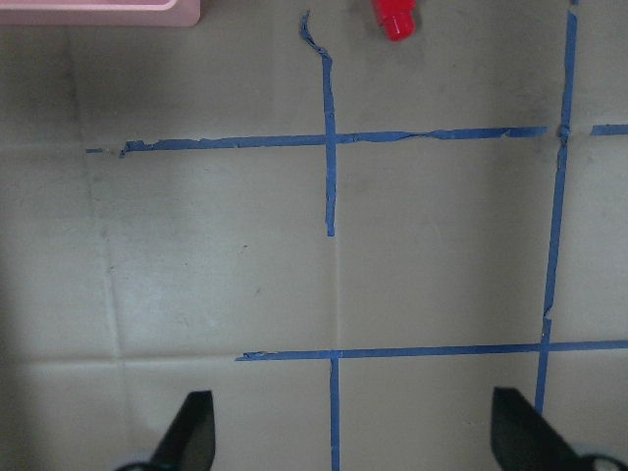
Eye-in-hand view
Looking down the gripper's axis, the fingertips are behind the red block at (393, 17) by 27.8 centimeters.
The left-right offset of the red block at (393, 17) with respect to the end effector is 5.7 centimeters to the right.
